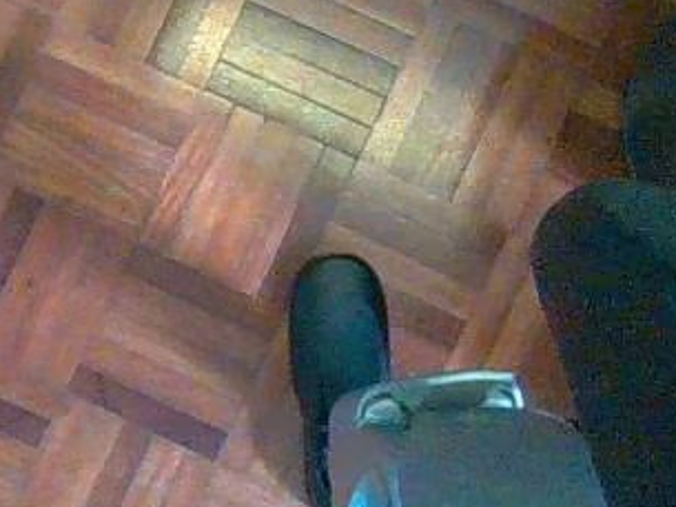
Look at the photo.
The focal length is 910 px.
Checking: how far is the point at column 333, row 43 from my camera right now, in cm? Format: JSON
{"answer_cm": 67.5}
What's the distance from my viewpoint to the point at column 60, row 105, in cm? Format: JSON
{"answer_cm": 65.3}
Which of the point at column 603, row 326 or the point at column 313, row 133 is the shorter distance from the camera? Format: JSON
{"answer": "point at column 603, row 326"}
